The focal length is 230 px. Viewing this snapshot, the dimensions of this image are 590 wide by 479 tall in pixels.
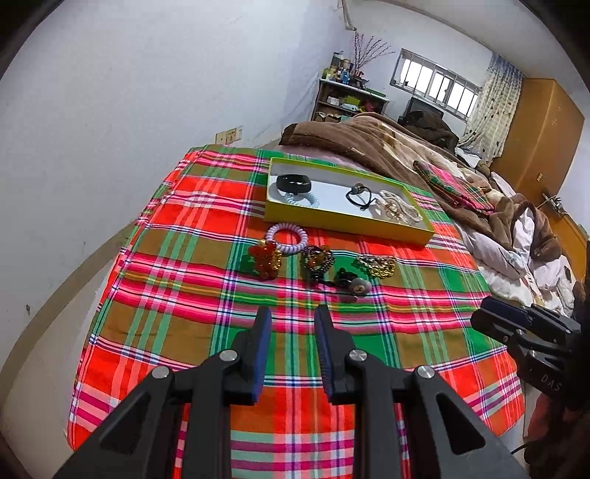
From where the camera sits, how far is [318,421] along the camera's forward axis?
0.14 meters

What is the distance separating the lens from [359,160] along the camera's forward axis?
555 mm

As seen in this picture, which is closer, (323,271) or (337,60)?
(323,271)

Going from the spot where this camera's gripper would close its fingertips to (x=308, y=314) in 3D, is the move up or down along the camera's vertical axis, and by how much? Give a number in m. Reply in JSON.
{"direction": "down", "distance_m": 0.026}

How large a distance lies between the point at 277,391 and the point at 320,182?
35.3 cm

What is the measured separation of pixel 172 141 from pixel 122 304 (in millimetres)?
913

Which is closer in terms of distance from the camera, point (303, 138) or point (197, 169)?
point (197, 169)

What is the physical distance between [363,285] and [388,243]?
0.13 m

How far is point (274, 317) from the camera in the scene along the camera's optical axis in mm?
208

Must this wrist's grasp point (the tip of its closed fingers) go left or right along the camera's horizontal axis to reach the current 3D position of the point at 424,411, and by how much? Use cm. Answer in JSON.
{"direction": "right", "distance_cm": 4.1}

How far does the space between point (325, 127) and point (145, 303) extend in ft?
2.13

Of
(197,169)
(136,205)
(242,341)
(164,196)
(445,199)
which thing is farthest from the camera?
(136,205)

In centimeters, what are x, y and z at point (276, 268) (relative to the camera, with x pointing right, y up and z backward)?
(-1.5, -1.6, -23.5)

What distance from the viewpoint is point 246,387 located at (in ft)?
0.22

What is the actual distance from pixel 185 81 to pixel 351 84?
6.165 ft

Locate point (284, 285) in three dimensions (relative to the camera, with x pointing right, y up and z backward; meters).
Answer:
(-0.007, -0.033, -0.238)

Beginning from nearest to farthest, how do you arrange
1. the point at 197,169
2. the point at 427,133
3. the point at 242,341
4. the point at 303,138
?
1. the point at 242,341
2. the point at 197,169
3. the point at 303,138
4. the point at 427,133

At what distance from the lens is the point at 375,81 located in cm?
190.4

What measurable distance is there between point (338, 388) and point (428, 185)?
2.897ft

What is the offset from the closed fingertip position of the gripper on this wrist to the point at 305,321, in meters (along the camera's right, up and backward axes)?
(0.014, -0.031, -0.082)

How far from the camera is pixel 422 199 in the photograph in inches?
18.78

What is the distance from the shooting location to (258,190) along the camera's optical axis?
0.35 metres

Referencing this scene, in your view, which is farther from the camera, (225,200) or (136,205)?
(136,205)

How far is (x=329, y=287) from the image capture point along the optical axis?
24.7 cm

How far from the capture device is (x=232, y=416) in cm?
13.7

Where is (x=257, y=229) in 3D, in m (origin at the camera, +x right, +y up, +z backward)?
(-0.043, 0.031, -0.289)

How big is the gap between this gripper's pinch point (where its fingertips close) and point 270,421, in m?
0.10
